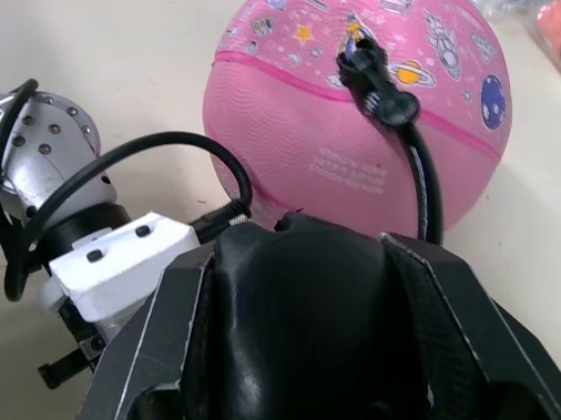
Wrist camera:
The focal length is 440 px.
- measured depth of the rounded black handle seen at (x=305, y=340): 7.1 cm.
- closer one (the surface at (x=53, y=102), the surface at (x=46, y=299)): The surface at (x=46, y=299).
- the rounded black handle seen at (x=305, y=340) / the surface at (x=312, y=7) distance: 19.4 cm.
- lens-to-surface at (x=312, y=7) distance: 22.0 cm.
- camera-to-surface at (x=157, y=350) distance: 6.0 cm.
